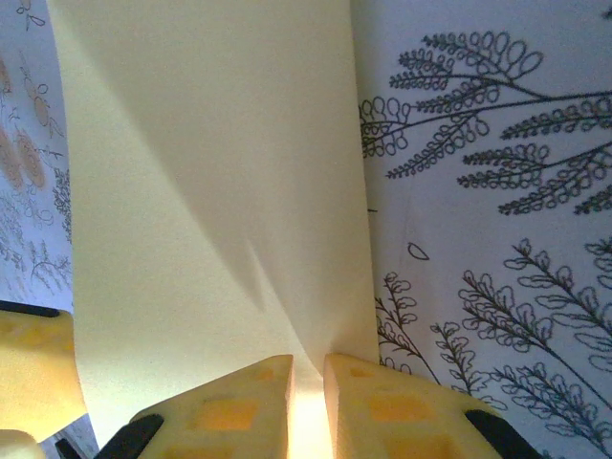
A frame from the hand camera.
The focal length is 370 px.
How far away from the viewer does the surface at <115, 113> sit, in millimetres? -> Estimated at 108 millimetres.
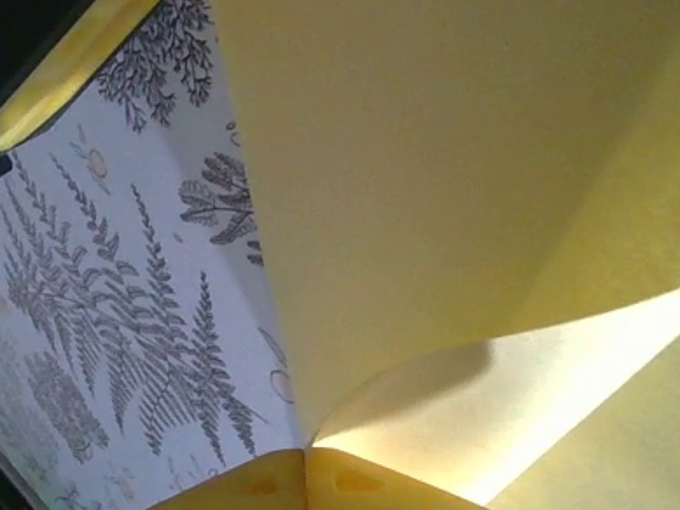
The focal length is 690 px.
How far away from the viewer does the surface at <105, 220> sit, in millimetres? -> Estimated at 177 millimetres.
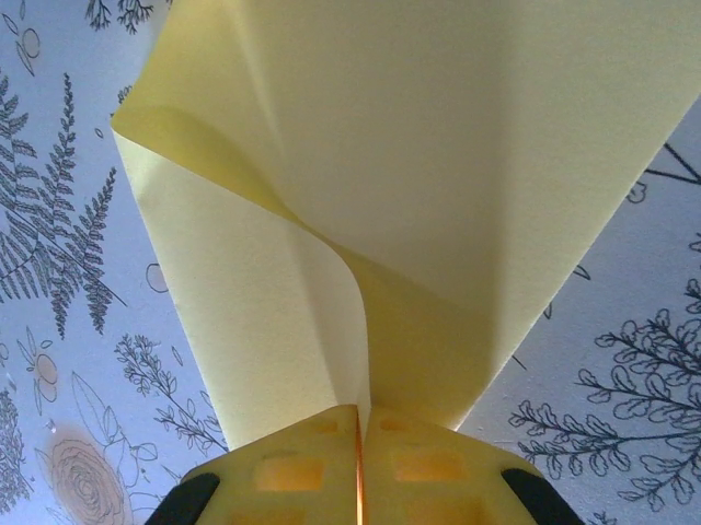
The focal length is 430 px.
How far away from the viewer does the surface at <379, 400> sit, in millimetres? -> Estimated at 90 millimetres.
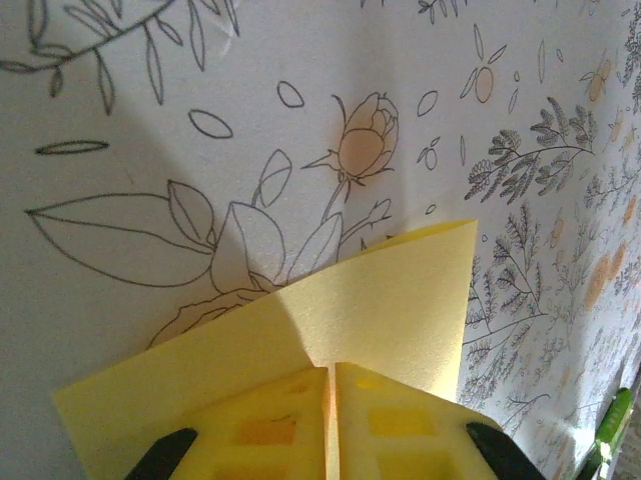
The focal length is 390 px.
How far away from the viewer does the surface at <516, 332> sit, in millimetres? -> Estimated at 174 millimetres.
